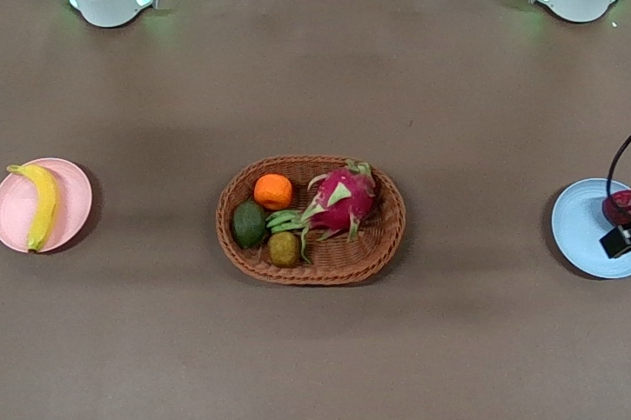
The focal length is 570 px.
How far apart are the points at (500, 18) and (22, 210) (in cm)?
108.6
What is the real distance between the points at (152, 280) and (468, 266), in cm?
59.9
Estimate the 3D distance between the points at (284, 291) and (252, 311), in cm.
6.8
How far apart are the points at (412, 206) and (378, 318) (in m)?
0.231
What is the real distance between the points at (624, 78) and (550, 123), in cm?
20.2
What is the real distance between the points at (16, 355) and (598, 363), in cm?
104.9
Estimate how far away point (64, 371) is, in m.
1.032
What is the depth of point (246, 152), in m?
1.182
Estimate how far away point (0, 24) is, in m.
1.307
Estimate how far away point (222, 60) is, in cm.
125.8
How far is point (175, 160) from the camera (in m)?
1.177
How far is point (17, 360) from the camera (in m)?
1.041
